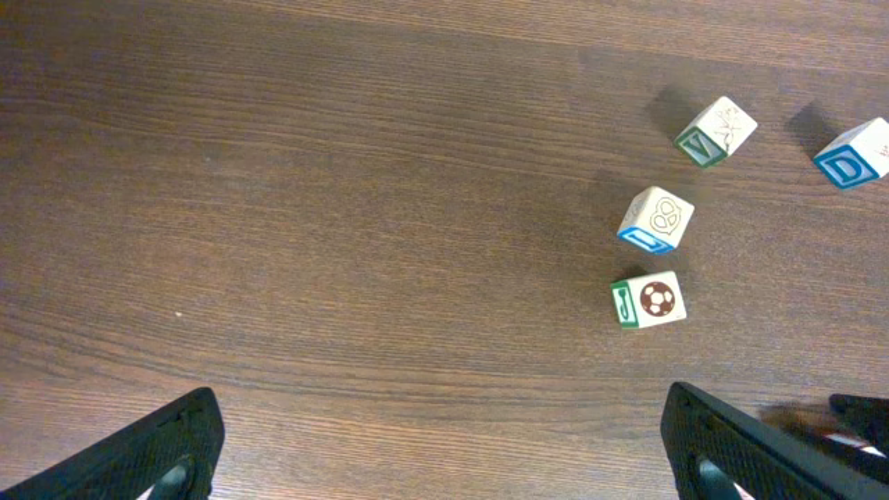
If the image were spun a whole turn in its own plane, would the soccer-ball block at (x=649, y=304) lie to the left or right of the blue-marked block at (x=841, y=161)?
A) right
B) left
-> B
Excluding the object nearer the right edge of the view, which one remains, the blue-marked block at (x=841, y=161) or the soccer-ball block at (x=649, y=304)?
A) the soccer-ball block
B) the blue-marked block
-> A
